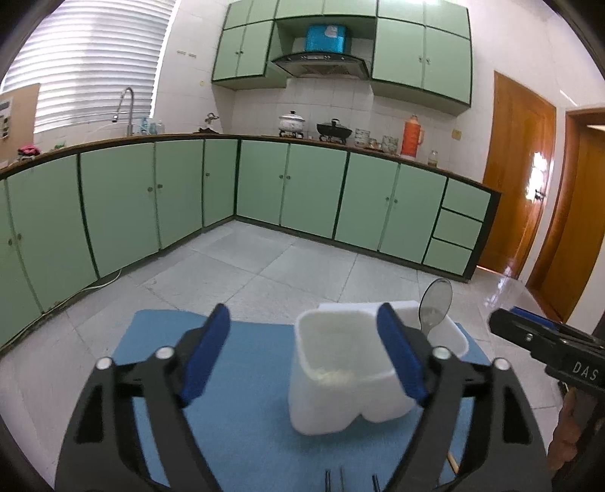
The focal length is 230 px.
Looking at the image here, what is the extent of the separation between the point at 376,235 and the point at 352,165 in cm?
55.6

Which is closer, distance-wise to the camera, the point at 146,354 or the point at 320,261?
the point at 146,354

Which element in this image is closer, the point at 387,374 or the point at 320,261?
the point at 387,374

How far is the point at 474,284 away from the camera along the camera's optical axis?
1.585 m

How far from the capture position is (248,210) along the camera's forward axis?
6.697ft

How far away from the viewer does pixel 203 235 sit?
172.9 cm

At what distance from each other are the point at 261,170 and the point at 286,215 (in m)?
0.441

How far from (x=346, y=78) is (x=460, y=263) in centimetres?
195.0

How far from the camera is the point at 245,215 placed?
2068mm

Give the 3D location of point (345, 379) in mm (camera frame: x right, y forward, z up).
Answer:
(26, 127, -80)

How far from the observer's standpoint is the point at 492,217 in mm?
1294

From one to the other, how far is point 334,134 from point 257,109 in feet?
3.506

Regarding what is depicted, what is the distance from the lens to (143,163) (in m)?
1.012

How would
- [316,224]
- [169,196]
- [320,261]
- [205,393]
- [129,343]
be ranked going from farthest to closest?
[316,224], [320,261], [169,196], [129,343], [205,393]

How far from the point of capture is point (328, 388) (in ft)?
0.410

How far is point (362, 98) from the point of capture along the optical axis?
1.800 m

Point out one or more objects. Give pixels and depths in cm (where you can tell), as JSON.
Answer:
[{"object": "white two-compartment utensil holder", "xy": [340, 382], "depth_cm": 12.4}, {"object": "blue mat", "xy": [246, 397], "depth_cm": 21.3}, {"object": "metal spoon", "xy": [435, 303], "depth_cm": 19.1}, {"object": "wooden door", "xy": [522, 170]}, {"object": "tiled floor", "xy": [265, 265], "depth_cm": 146.5}]

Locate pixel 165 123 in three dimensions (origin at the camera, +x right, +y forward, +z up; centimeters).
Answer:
(-118.2, 151.3, 106.9)
